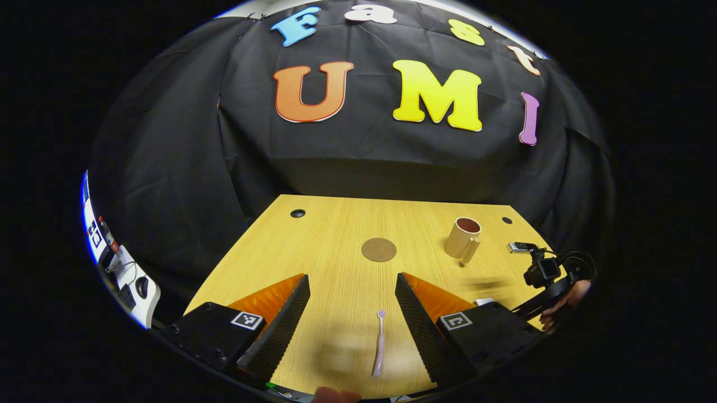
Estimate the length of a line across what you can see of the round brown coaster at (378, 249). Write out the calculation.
Physical span: about 8.1 cm
Edges: (361, 245), (395, 254)
Span in the image = sqrt((395 - 361)^2 + (254 - 245)^2) = 35 px
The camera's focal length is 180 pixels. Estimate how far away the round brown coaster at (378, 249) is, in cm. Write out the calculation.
Distance from the camera = focal length * physical span / span in the image = 180 * 8.1 / 35 = 41.7 cm
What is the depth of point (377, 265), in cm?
35.0
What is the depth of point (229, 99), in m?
0.440
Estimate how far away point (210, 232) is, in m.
0.548
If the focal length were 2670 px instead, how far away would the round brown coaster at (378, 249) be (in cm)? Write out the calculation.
Distance from the camera = focal length * physical span / span in the image = 2670 * 8.1 / 35 = 617.9 cm
